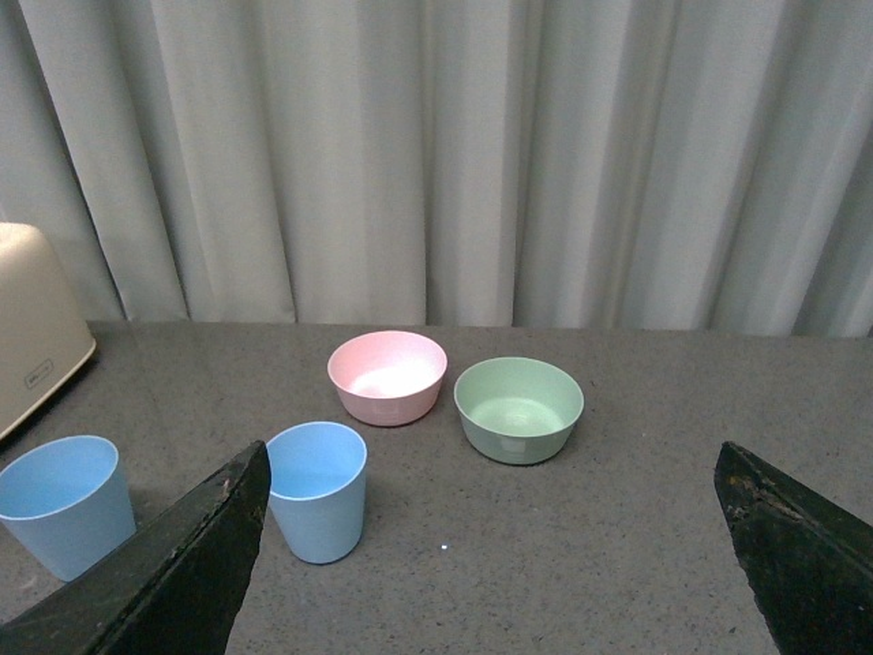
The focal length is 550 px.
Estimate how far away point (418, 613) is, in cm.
36.8
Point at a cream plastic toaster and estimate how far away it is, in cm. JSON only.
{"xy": [47, 340], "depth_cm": 55.0}
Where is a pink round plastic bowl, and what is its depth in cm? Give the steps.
Location: (386, 374)
Opposite edges: (330, 377), (442, 377)
Apparent size = 442 - 330 = 112 px
Real size ≈ 11.4 cm
Distance = focal length * real size / apparent size = 550 * 11.4 / 112 = 56.0 cm
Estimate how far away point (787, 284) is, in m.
0.672
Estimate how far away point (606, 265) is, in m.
0.691
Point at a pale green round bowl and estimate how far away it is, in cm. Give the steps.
Location: (520, 403)
Opposite edges: (459, 411), (581, 411)
Apparent size = 581 - 459 = 122 px
Real size ≈ 11.5 cm
Distance = focal length * real size / apparent size = 550 * 11.5 / 122 = 51.8 cm
